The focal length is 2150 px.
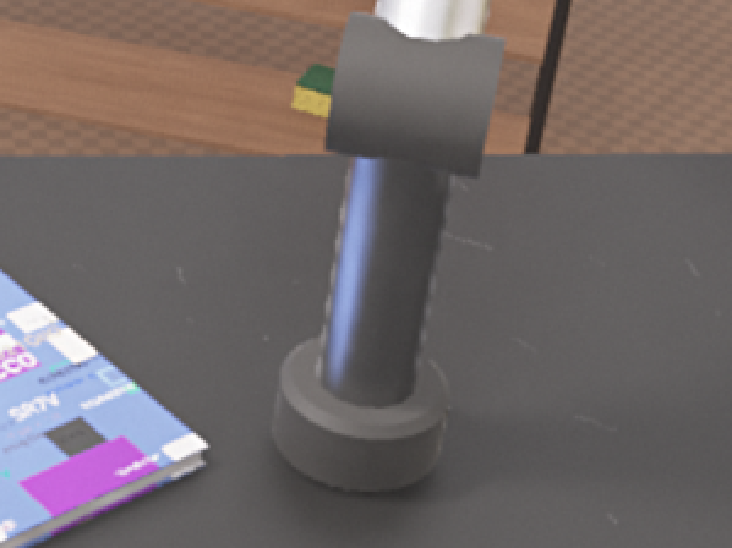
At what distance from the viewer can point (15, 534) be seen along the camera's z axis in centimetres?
80.1

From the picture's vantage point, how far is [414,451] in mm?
857

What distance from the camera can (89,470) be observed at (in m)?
0.837

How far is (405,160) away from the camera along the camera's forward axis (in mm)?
789

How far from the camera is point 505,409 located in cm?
92.3

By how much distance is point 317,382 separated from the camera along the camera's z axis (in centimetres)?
86.3

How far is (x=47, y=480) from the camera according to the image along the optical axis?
2.717ft

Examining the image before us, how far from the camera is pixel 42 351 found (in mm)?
895
